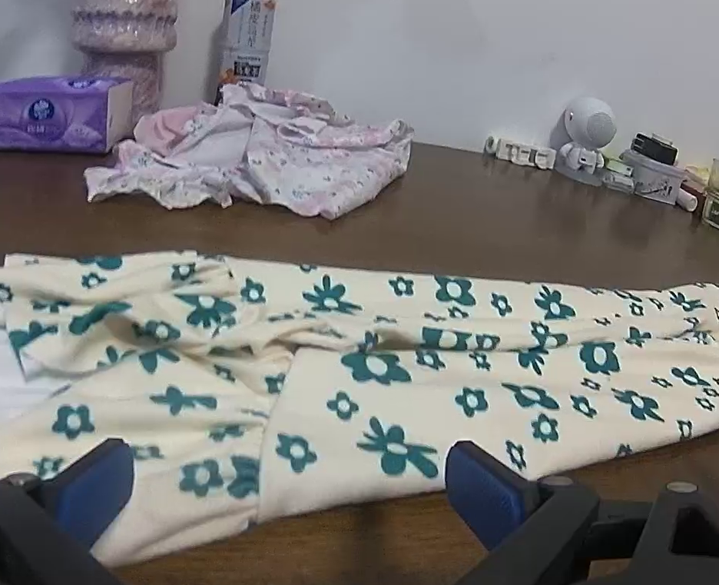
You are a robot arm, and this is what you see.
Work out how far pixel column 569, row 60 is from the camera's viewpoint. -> 31.8in
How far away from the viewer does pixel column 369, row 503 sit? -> 7.9in
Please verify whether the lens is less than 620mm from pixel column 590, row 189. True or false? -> false
